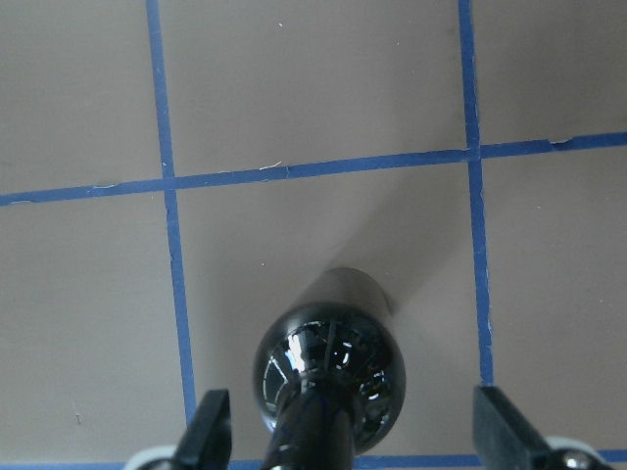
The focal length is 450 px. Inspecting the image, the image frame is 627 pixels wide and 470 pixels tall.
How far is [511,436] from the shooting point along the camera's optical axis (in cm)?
11.9

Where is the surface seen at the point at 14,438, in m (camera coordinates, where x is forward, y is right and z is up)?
(0.401, -0.273, -0.185)

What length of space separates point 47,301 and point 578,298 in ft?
1.419

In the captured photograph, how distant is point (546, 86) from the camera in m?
0.333

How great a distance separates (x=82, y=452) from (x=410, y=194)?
35.9cm

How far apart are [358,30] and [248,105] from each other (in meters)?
0.102

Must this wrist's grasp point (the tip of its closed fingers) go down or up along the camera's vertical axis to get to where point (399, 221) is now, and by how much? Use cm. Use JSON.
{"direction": "up", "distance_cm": 6.8}

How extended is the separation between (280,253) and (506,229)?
175mm

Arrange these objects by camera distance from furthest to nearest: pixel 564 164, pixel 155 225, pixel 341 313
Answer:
pixel 155 225 → pixel 564 164 → pixel 341 313

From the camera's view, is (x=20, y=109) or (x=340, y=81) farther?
(x=20, y=109)

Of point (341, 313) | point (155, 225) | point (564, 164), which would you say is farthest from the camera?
point (155, 225)

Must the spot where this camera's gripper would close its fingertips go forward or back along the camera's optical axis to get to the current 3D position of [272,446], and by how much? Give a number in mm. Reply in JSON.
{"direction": "back", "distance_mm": 23}

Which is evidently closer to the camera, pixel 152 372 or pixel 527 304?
pixel 527 304

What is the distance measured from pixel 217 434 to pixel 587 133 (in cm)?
33.0

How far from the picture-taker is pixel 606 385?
1.120 feet

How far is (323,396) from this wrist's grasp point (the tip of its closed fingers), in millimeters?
12

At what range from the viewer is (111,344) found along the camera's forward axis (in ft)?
1.264

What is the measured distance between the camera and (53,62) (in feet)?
1.232

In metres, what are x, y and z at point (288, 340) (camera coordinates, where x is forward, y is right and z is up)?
(0.202, -0.014, -0.048)

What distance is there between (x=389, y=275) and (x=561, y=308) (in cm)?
13.1

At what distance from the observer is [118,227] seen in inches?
14.88

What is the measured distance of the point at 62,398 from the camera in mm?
394

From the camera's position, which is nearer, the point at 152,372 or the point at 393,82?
the point at 393,82

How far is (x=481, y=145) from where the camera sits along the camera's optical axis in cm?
34.1

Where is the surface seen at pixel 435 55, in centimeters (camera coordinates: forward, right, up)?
(34.1, 8.7, 13.3)

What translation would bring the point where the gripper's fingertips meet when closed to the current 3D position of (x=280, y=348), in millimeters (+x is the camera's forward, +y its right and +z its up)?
(43, -28, 8)

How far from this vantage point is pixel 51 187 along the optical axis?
382 millimetres
